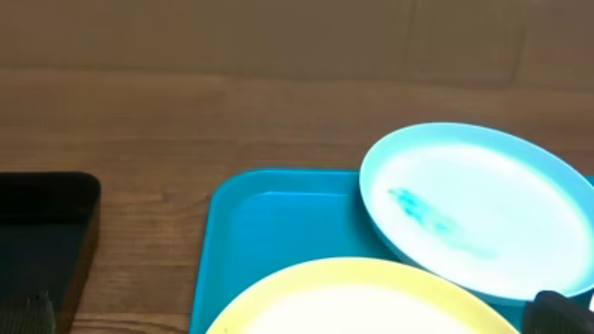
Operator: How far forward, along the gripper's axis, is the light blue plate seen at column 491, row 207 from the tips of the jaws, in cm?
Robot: 25.2 cm
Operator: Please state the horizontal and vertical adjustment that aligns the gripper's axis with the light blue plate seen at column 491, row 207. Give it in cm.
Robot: right by 16.0 cm, down by 14.5 cm
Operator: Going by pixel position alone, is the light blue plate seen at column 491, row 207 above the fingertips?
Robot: yes
